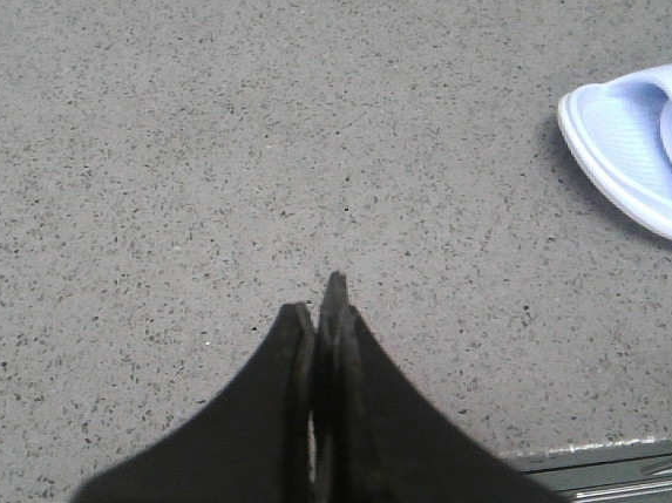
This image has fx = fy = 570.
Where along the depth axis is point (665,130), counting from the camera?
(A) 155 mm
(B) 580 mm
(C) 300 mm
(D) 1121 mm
(C) 300 mm
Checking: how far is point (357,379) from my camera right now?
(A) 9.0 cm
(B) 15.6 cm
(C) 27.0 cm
(A) 9.0 cm
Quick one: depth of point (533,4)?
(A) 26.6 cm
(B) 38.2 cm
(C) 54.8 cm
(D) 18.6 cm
(B) 38.2 cm
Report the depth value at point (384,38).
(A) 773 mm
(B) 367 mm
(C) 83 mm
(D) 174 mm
(B) 367 mm
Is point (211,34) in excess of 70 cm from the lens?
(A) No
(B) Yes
(A) No
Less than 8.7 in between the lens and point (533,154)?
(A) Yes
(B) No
(B) No
